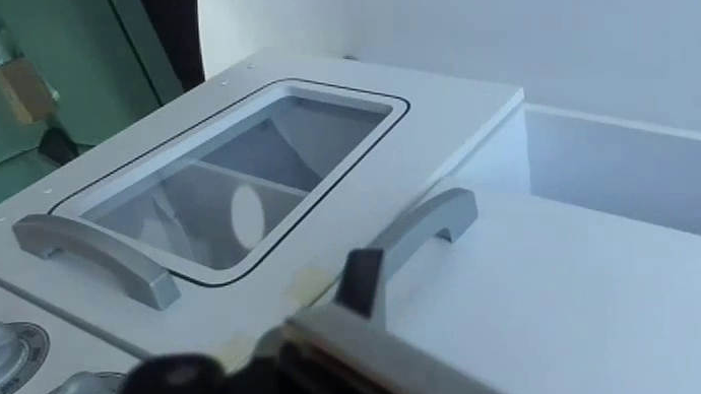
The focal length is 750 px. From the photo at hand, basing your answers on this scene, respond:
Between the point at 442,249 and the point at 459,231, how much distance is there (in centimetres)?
1.3

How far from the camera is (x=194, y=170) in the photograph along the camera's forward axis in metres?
0.54

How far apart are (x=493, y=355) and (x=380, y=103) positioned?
0.25 m

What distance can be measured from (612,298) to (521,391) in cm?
6.7

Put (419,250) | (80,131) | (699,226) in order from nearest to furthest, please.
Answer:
(419,250)
(699,226)
(80,131)

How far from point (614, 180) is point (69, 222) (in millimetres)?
334

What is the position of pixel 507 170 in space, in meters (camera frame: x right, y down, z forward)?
(0.109, -0.019, 0.508)

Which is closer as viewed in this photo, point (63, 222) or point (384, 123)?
point (63, 222)

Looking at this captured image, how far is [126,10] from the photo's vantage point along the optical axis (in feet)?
5.52

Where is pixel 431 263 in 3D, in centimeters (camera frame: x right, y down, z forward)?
(4.1, 3.4, 37.7)

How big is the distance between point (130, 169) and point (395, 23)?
0.25 meters

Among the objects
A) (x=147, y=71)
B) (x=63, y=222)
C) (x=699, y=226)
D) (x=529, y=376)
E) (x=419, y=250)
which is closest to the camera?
(x=529, y=376)

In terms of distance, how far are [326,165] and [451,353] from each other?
0.28m

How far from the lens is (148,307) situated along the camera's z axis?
0.39 m

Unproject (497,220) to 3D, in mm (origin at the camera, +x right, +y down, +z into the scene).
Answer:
(79, 13, 394)

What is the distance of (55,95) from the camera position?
6.203ft

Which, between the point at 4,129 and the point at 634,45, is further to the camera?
the point at 4,129

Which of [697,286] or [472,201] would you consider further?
[472,201]

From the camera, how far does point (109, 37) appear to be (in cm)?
166.9

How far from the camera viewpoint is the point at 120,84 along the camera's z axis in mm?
1706

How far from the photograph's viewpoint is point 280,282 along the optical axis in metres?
0.39

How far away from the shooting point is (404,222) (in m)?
0.37

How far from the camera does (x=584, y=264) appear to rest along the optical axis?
353mm
